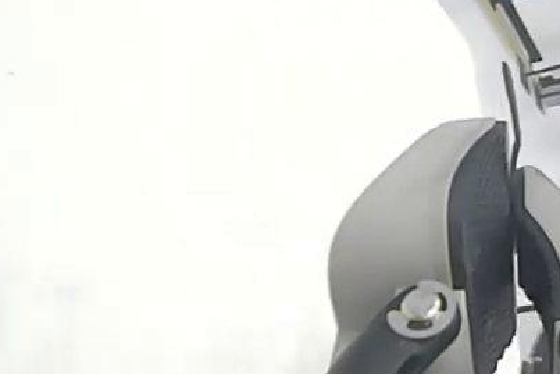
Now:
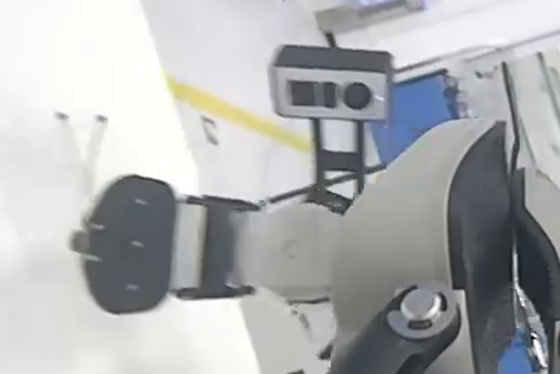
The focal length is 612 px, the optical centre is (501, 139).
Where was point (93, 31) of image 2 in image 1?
hidden
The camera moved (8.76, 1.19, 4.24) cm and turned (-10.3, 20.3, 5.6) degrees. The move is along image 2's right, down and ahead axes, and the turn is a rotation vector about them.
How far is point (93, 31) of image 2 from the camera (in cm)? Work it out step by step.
In image 1: hidden, so can't triangulate
Depth by eye ≈ 56.7 cm
